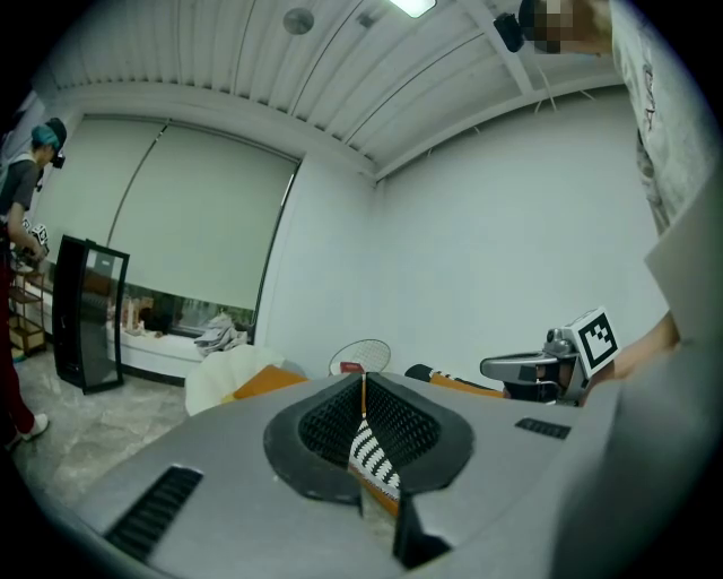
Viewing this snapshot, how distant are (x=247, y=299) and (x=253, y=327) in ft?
0.97

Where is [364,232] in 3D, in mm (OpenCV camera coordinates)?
(31, -692, 2034)

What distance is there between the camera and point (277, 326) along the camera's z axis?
58.46 inches

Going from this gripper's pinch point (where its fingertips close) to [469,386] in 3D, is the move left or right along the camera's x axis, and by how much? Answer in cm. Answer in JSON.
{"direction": "right", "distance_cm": 66.6}

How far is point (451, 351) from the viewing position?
108.1cm

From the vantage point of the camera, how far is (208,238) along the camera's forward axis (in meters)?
1.24

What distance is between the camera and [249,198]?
1.44 m

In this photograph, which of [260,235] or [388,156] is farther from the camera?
[388,156]

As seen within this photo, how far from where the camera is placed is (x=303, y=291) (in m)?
1.63

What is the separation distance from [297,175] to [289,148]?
1.411ft

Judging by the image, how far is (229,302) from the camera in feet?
4.55

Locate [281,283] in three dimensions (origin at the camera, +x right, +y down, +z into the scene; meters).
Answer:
(-0.752, -0.049, 1.511)

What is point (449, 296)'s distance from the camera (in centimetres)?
118.2

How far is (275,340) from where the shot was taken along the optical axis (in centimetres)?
146.7

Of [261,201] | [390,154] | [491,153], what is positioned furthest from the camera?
[390,154]

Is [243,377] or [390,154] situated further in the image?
[390,154]

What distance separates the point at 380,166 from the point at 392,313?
184.5 centimetres

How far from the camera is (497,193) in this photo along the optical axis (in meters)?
0.96

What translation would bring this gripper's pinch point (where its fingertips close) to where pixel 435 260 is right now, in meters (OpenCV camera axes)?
(0.597, -0.282, 1.212)

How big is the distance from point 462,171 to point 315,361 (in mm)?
2342

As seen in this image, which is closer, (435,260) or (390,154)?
(435,260)

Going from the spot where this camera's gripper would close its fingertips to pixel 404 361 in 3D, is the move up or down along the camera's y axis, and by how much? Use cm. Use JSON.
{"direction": "down", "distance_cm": 56.7}

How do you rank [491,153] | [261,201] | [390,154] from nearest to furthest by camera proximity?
[491,153] < [261,201] < [390,154]

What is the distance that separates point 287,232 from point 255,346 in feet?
3.63

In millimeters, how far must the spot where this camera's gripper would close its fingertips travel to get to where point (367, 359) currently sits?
1546

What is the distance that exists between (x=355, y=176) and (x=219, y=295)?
205.0 cm

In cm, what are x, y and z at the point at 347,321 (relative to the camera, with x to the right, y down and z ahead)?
(-16.5, 38.1, 191.1)
